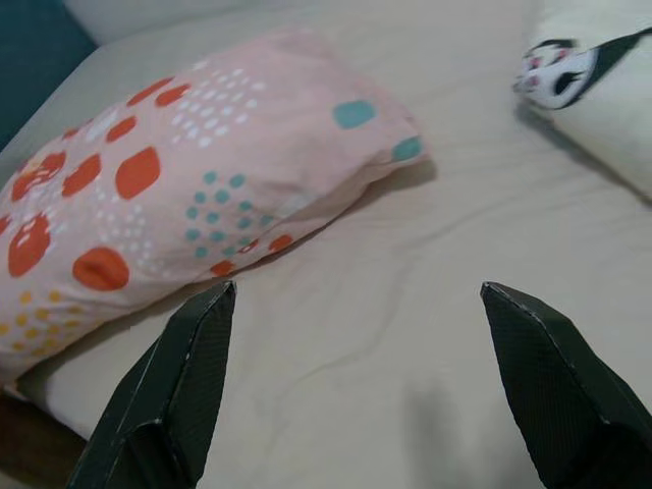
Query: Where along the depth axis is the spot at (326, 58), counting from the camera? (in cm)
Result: Around 51 centimetres.
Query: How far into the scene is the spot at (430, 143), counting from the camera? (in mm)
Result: I'd say 499 millimetres.
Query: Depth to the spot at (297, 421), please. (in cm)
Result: It's roughly 36 centimetres from the lens.
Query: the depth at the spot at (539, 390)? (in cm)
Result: It's about 8 centimetres away.
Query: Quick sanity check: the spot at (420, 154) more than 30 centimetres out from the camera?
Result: yes
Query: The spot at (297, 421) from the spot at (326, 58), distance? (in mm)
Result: Somewhere around 413 millimetres.
